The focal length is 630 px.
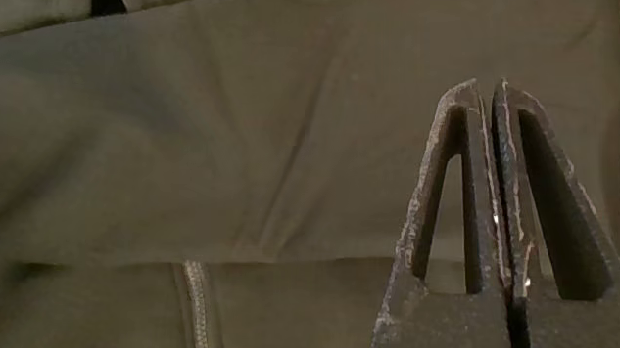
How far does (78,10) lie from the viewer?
1.271ft

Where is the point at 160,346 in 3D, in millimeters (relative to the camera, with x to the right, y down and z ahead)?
(-90, 106, 424)

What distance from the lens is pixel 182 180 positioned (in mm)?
410

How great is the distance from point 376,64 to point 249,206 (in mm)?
116

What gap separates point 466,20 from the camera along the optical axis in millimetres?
340

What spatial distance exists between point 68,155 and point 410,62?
22.6 centimetres

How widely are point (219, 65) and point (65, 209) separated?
139 mm

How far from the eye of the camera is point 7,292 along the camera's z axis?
447 mm

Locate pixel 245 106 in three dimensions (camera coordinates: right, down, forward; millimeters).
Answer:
(-37, -42, 392)

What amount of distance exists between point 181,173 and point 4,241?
0.123 metres

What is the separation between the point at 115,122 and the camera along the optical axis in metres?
0.419

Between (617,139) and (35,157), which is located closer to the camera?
(617,139)

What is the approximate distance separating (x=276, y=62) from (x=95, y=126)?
12.6cm

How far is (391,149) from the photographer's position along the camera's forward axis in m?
0.363

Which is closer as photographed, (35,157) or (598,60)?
(598,60)

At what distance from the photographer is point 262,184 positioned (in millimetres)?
393

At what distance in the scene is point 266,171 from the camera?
39.2 centimetres

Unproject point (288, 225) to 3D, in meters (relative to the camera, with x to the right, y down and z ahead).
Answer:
(-0.011, 0.030, 0.386)

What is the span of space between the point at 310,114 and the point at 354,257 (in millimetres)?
88

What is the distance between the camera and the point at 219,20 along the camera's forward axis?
362mm
